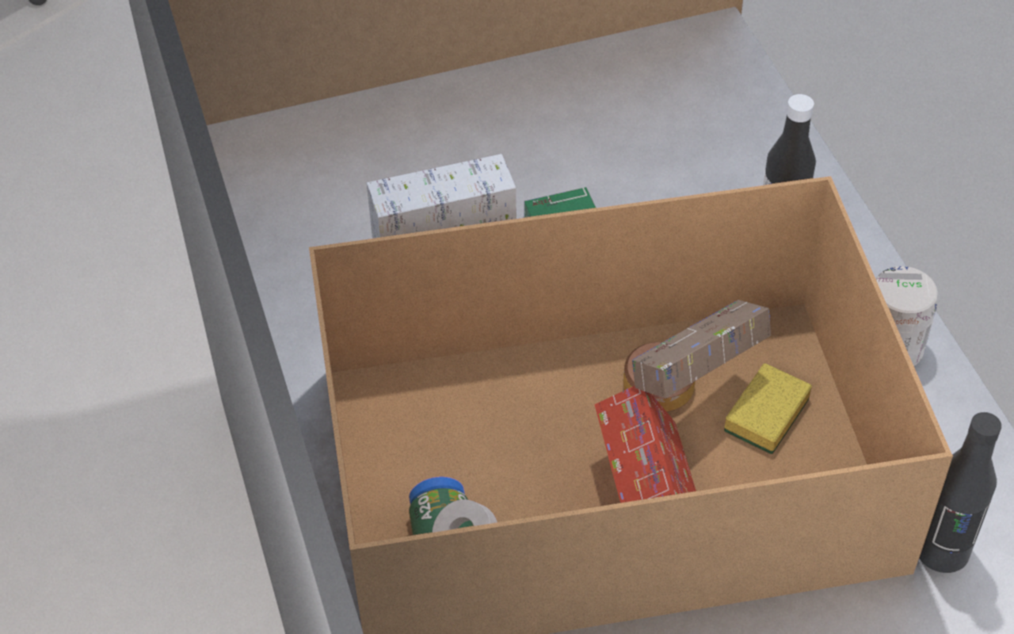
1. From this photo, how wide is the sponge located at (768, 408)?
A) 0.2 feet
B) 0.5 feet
A) 0.2 feet
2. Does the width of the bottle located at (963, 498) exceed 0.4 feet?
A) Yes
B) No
B) No
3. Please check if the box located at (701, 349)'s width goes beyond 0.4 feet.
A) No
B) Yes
A) No
